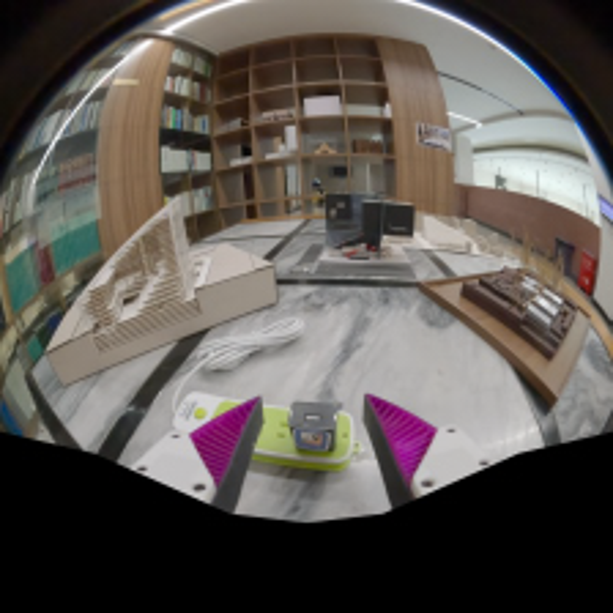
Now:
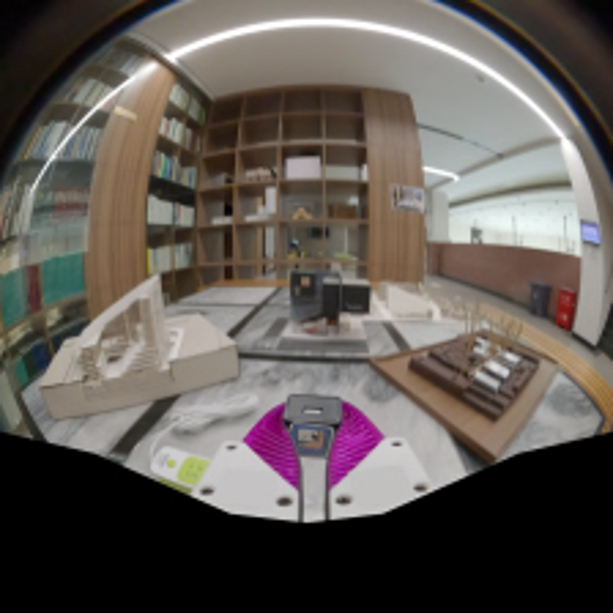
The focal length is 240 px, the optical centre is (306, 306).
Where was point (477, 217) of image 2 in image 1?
[501, 166]
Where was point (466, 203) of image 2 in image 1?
[490, 150]
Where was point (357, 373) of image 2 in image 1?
[408, 297]
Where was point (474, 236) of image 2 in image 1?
[499, 183]
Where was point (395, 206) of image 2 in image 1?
[421, 143]
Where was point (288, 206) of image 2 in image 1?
[310, 143]
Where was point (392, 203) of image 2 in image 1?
[418, 140]
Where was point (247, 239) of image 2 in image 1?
[268, 178]
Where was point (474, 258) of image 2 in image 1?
[500, 204]
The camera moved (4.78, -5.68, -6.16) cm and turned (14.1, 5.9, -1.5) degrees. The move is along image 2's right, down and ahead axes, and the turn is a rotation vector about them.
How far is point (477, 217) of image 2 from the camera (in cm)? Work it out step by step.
Match in image 1: (501, 166)
Lens distortion: too large to triangulate
Depth ≈ 510.6 cm
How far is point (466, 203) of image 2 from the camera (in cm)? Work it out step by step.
Match in image 1: (490, 150)
Lens distortion: too large to triangulate
Depth ≈ 528.5 cm
